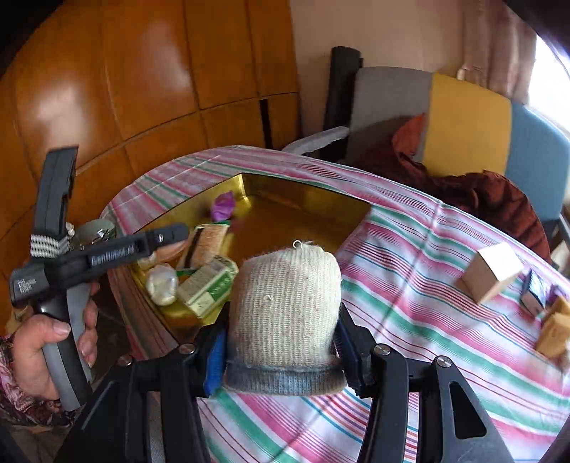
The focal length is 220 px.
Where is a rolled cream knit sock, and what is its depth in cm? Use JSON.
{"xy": [285, 313], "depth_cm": 8.7}
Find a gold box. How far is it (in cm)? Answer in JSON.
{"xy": [306, 193], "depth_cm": 34.4}
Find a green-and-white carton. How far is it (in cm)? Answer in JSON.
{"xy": [208, 282], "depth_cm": 21.9}
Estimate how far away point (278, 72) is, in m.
1.011
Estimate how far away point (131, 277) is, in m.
0.282
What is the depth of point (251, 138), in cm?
111.5
